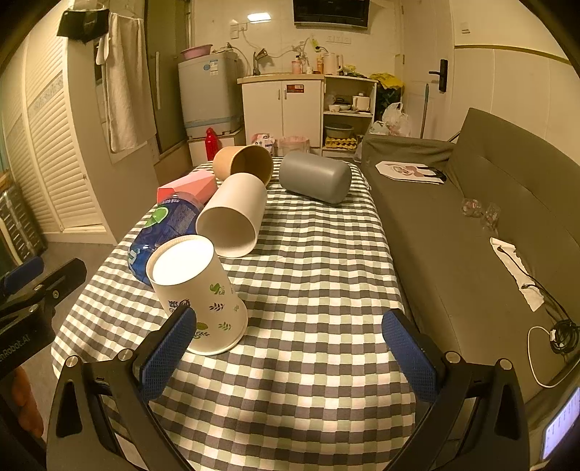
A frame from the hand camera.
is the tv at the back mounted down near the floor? no, it's mounted high up on the wall.
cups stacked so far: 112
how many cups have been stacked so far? 112 cups
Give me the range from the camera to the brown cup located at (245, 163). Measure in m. 0.400 meters
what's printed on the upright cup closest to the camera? it has small green and purple plant-like prints on it.
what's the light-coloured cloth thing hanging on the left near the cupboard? a towel or cloth
